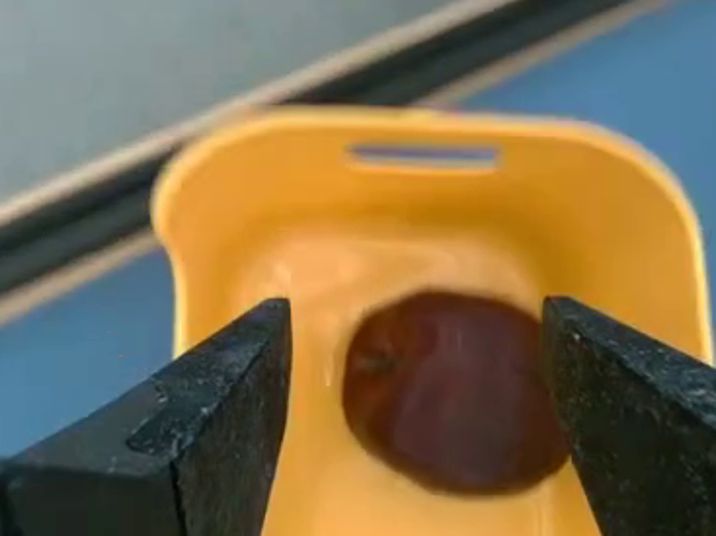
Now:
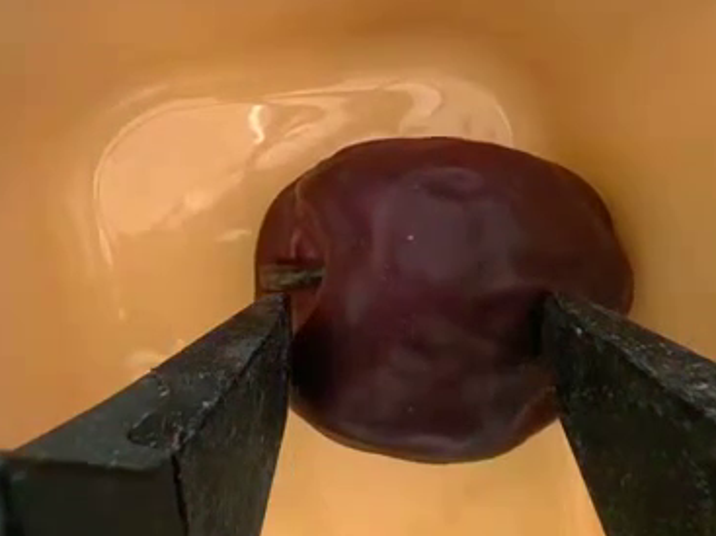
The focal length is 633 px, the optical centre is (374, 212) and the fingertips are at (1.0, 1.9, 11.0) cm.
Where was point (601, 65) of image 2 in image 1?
[580, 254]
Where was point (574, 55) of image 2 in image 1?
[564, 245]
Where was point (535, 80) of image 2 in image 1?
[539, 255]
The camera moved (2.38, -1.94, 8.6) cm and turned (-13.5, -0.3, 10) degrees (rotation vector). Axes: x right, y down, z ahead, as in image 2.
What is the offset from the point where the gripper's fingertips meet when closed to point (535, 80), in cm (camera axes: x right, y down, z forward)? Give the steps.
In image 1: (539, 255)
Lens distortion: small
Corrected for the turn = (539, 255) rotated by (13.5, 0.3, -10) degrees = (537, 75)
Shift in y = 75 - 80 = -5 px, too small to triangulate
Depth ≈ 14.7 cm
Right of the camera = (x - centre x) · depth / focal length = (535 - 374) · 14.7 / 633 = 3.7 cm
Down from the camera = (y - centre y) · depth / focal length = (80 - 212) · 14.7 / 633 = -3.1 cm
From the fingertips = (right, down, depth) - fingertips = (3.7, -3.1, 14.7) - (1.0, 1.9, 11.0) = (2.7, -5.0, 3.7) cm
Between the fingers? no
